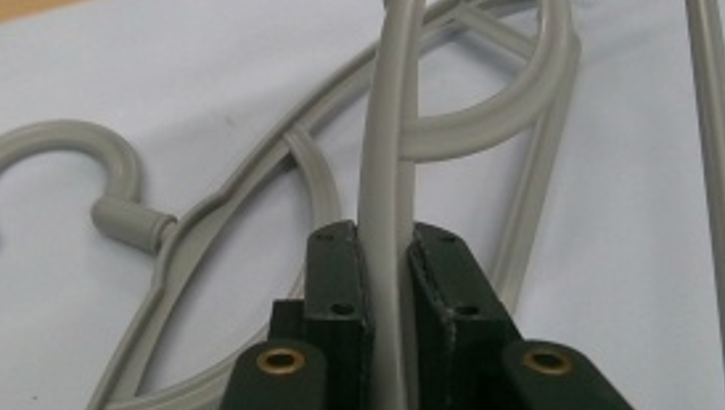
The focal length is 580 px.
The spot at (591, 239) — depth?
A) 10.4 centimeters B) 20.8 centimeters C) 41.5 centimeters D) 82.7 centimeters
B
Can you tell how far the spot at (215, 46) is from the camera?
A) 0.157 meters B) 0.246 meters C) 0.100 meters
B
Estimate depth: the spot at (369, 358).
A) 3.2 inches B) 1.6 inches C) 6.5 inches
A
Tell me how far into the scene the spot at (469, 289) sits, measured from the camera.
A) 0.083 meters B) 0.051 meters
A
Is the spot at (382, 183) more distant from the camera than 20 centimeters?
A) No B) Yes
A
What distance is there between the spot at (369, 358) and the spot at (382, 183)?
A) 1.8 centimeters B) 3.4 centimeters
B
